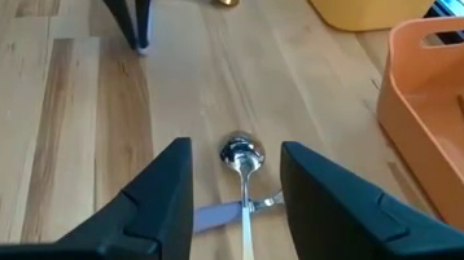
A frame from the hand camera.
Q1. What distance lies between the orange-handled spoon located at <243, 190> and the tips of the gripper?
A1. My estimate: 19.1 cm.

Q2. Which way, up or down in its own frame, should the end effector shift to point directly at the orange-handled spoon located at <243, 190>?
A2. Go down.

